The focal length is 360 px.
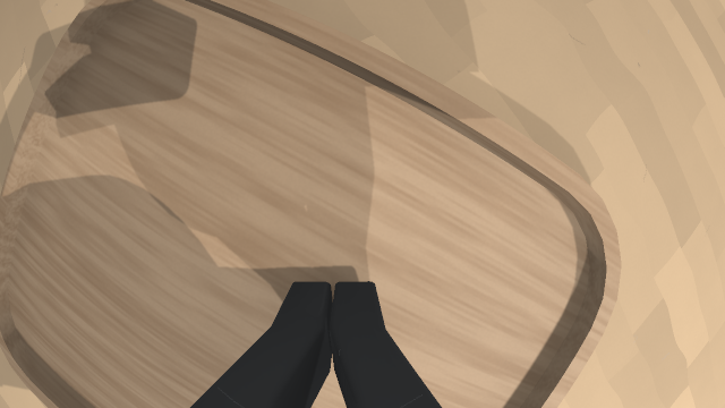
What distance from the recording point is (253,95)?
0.299 feet

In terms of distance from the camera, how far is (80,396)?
91 mm

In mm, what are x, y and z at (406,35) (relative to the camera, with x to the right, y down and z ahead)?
(13, -48, 94)

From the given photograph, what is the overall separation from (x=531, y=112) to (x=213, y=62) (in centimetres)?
9.4

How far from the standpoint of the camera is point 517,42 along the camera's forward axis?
9.5cm

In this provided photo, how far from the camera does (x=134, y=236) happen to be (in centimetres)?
9.1

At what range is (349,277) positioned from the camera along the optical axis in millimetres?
92

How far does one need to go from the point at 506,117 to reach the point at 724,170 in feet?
0.382

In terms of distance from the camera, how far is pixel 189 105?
91mm

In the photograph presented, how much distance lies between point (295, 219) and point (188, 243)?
3.2 centimetres

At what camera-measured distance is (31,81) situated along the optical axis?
9.2 cm

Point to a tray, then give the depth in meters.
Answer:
(271, 190), 0.091 meters

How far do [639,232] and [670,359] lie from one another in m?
0.063

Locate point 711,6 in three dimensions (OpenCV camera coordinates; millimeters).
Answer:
(176, -100, 96)

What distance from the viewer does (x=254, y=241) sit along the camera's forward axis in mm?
92
